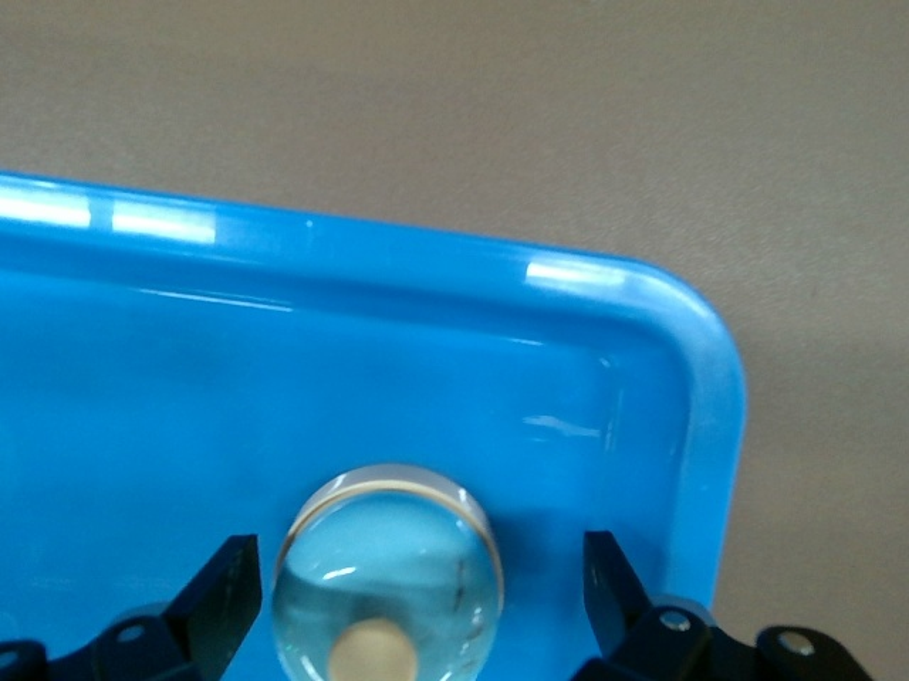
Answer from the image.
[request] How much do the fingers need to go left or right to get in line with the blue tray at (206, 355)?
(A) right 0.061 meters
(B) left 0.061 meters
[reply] B
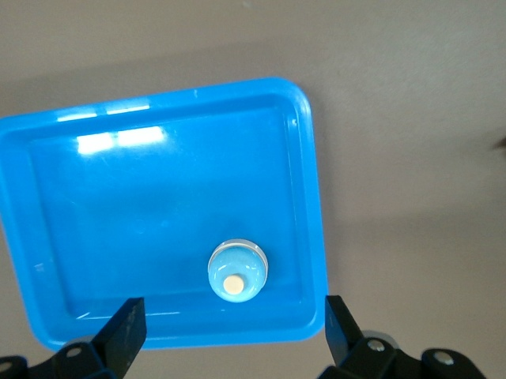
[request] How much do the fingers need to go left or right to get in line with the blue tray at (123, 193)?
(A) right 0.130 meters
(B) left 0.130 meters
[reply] B
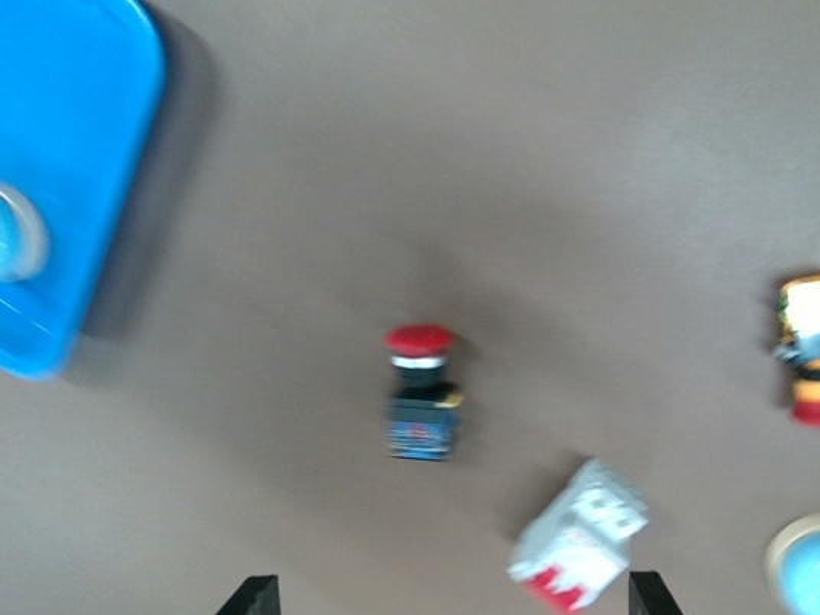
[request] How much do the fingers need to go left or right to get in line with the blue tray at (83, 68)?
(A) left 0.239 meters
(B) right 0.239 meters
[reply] A
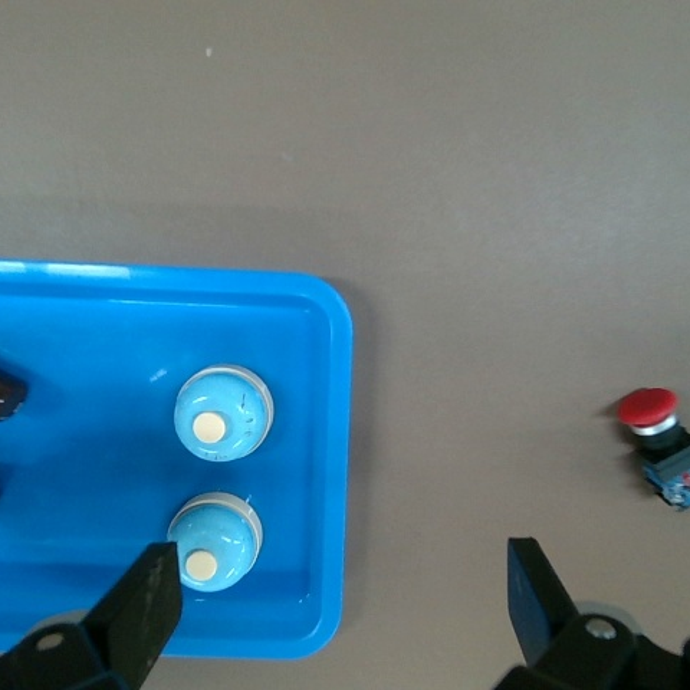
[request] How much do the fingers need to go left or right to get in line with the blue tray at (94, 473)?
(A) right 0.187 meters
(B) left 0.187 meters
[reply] B
